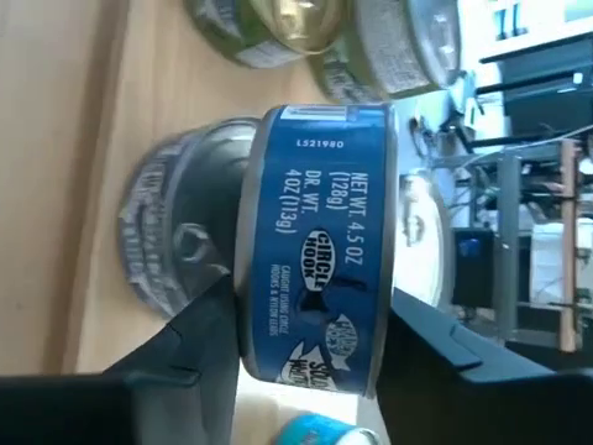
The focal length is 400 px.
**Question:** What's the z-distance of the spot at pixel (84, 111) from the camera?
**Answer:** 0.175 m

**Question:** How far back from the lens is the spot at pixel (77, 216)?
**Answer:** 0.172 m

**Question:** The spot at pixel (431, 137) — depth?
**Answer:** 3.002 m

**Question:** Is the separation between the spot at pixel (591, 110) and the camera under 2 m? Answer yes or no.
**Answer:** No

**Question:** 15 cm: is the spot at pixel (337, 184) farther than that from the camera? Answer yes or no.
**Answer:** No

